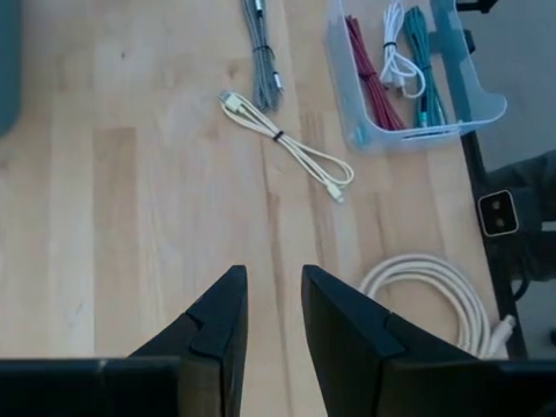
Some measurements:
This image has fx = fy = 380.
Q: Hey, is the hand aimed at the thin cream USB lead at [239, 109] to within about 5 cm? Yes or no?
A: yes
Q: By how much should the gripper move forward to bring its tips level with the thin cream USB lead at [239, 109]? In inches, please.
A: approx. 13.8 in
